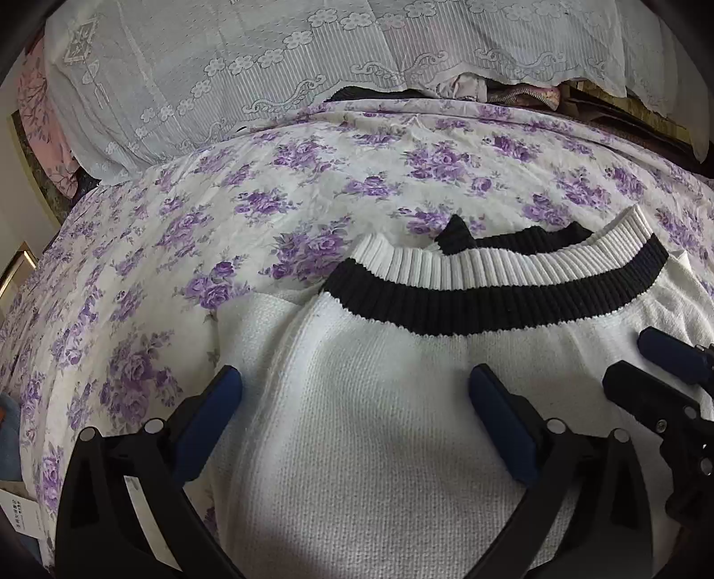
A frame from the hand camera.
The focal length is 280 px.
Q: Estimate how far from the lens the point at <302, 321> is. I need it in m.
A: ~0.12 m
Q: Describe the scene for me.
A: A white knit sweater with a black stripe near its ribbed neckline lies on a white cloth printed with purple flowers. Dark gripper fingers with blue pads reach in from the bottom and right edges. Behind it, a pale lace-patterned cloth hangs over some partly hidden items.
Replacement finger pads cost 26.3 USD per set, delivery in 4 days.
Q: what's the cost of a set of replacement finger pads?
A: 26.3 USD
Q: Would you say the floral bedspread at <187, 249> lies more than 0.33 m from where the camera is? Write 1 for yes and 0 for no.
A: 0
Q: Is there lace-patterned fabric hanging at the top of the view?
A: Yes, a pale lace-patterned cloth hangs across the top.
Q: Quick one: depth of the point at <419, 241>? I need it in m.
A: ~0.19 m
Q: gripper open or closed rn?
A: Open, with the fingers spread apart.
